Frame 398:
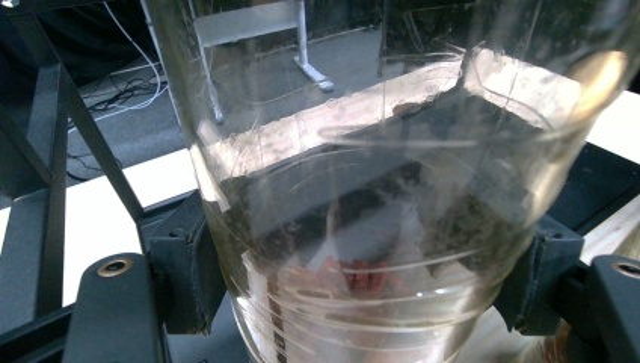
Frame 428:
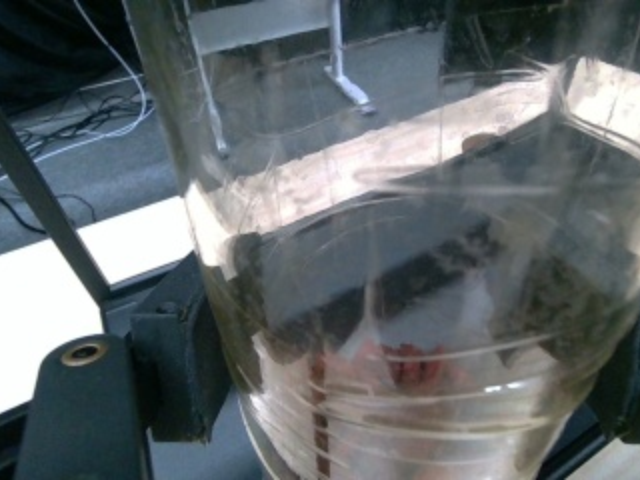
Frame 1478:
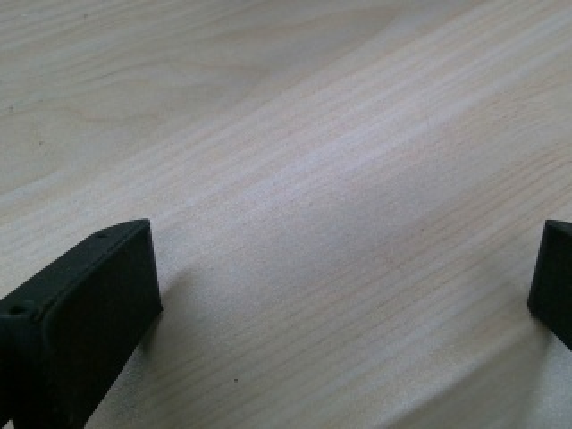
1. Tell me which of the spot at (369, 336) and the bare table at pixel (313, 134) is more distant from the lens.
bare table at pixel (313, 134)
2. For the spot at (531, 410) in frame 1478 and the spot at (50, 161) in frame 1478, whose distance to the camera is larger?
spot at (50, 161) in frame 1478
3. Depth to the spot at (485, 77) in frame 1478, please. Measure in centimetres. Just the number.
13
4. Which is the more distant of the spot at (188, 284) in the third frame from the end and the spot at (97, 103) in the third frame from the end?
spot at (97, 103) in the third frame from the end
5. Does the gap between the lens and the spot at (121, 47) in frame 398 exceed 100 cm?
yep
